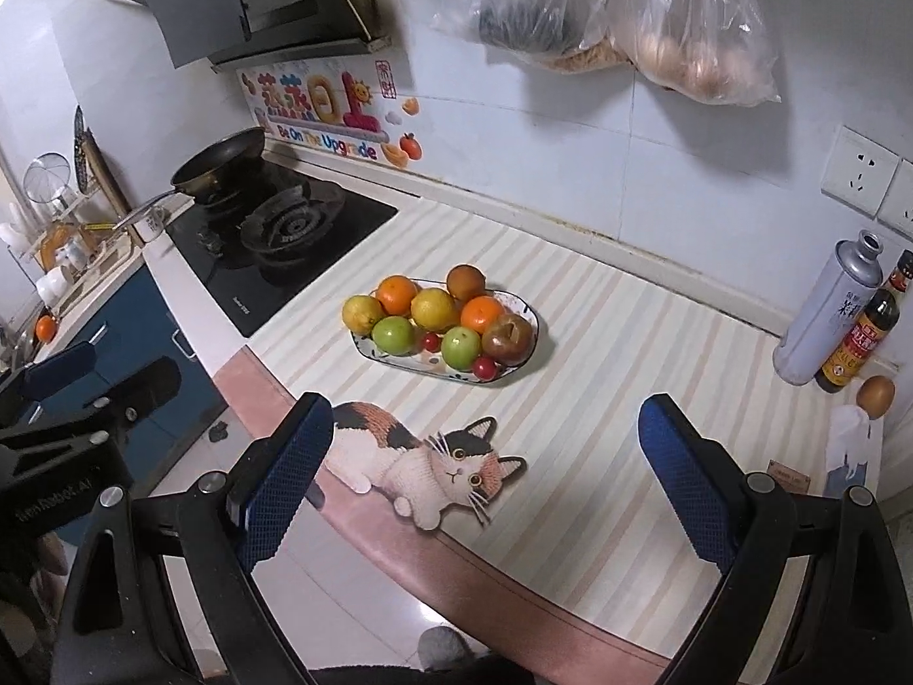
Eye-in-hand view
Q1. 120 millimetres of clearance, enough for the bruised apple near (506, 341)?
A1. Yes

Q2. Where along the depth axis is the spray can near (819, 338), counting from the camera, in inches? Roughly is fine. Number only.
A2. 15

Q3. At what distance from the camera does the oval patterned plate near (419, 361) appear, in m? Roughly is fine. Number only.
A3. 0.55

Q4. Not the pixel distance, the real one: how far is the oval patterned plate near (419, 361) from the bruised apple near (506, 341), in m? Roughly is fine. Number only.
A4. 0.14

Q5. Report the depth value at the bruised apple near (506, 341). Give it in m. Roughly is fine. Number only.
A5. 0.49

